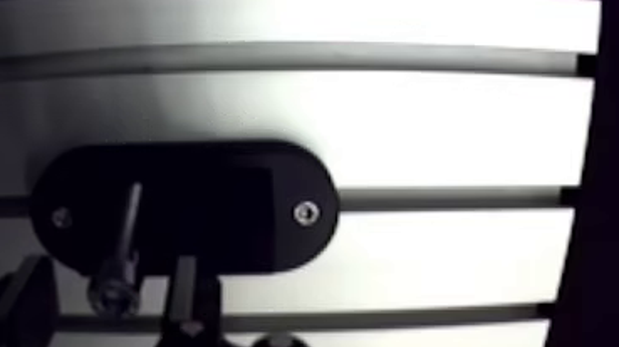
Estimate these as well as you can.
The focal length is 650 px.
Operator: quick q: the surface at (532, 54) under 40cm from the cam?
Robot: Yes.
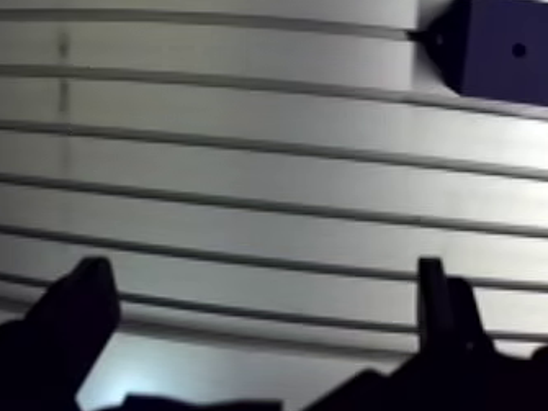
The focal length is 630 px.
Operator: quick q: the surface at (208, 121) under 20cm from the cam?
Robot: No.
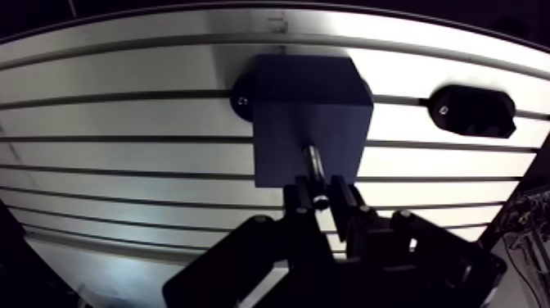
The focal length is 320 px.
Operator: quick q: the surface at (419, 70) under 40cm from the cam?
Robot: Yes.
